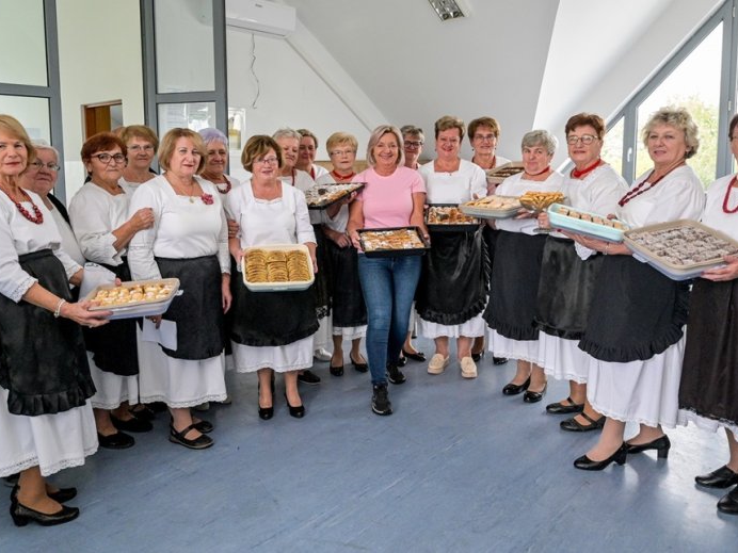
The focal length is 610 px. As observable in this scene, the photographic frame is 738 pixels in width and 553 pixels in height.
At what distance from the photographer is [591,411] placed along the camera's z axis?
3.14 meters

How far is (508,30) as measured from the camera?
5.61 meters

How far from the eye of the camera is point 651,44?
6.04 m

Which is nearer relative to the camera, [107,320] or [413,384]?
[107,320]

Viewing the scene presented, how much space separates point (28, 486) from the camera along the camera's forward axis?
2362 millimetres

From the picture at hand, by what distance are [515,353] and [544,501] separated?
119 centimetres

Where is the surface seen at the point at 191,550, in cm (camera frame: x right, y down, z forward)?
(-62, 96, 217)

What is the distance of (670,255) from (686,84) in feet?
15.8

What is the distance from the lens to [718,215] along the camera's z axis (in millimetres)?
2290

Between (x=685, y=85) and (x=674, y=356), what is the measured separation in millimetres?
4627

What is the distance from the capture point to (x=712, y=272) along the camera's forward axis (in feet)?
6.85

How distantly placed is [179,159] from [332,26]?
480 centimetres

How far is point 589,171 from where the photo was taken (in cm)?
295

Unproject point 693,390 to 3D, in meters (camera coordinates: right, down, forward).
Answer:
(1.30, 0.46, 2.41)

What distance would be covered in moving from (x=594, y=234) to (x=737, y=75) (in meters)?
4.46

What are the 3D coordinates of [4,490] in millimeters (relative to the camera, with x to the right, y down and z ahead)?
(-1518, 895, 2618)

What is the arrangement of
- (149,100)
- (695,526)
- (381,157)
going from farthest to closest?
1. (149,100)
2. (381,157)
3. (695,526)

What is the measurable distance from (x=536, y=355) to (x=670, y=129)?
148cm

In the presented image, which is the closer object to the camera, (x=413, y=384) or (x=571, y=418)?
(x=571, y=418)

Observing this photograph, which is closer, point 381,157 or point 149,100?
point 381,157

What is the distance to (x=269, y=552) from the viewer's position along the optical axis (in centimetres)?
214

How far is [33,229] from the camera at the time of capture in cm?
221

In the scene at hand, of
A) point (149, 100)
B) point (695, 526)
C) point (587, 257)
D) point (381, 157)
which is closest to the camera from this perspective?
point (695, 526)
